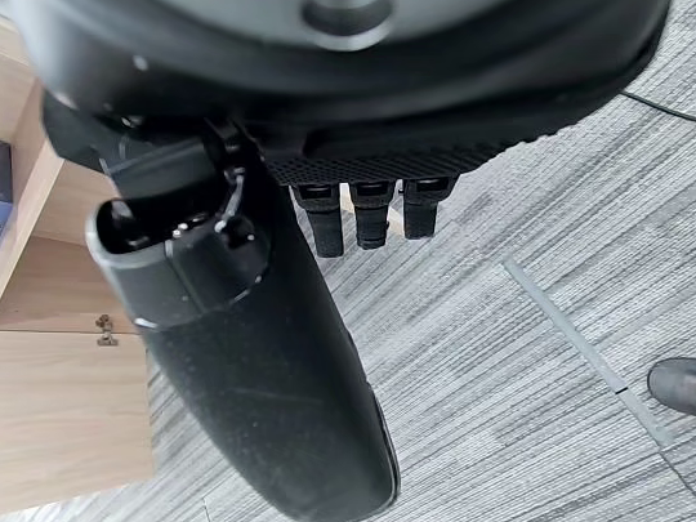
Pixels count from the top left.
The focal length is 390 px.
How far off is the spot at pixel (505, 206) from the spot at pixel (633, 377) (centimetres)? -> About 29.5 centimetres.
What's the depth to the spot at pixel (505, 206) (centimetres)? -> The depth is 65.8 centimetres.
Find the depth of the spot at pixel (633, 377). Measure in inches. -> Around 21.0 inches.
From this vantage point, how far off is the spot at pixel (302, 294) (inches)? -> The camera is 3.3 inches from the spot at pixel (302, 294).
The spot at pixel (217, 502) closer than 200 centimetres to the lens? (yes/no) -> Yes
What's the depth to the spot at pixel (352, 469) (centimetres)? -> 9.8 centimetres, roughly.
